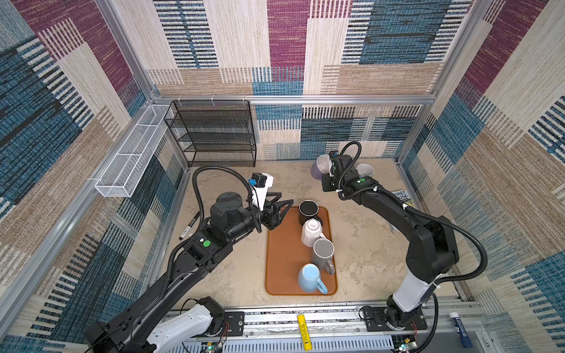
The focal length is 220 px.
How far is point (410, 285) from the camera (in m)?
0.577
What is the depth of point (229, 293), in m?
0.815
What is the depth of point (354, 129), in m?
1.134
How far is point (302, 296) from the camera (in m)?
0.803
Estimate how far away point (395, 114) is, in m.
1.067
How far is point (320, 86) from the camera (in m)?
0.947
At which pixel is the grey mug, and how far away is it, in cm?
(323, 249), 79.3 cm
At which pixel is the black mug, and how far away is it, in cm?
(308, 209), 92.2 cm
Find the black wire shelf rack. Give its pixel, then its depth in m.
(201, 128), 1.106 m
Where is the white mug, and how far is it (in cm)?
(312, 228), 84.8 cm
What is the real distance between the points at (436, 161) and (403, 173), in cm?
25.5
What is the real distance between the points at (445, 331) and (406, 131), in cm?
85.7
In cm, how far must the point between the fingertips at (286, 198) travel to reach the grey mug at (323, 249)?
27.1
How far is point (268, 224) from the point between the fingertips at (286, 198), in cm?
10.9
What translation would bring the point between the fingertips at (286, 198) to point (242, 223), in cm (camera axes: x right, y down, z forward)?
-11.0, 5.4, -10.6
